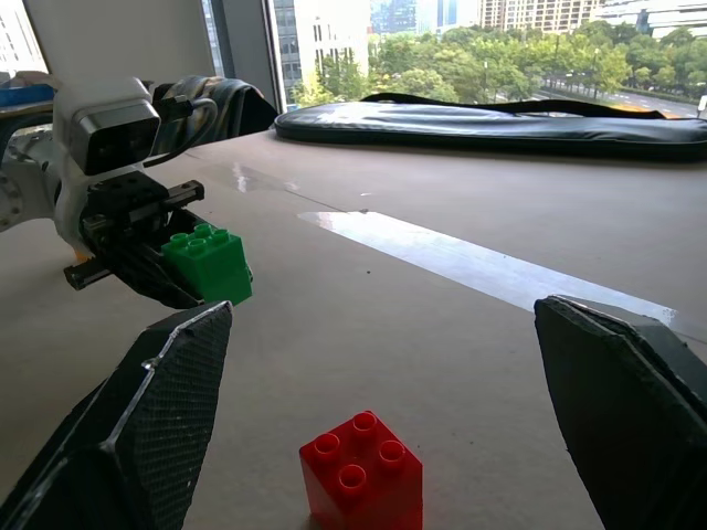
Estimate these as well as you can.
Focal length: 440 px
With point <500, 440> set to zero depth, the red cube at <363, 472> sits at -5.2 centimetres.
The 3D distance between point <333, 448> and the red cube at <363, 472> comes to 1.4 centimetres.
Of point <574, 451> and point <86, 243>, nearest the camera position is point <574, 451>.
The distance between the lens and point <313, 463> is 14.4 centimetres.
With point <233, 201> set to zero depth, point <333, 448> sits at -35.5 centimetres.
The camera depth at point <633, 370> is 6.6 centimetres.
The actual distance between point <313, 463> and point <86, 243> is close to 20.6 centimetres.
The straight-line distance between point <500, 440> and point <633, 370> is 13.8 centimetres.
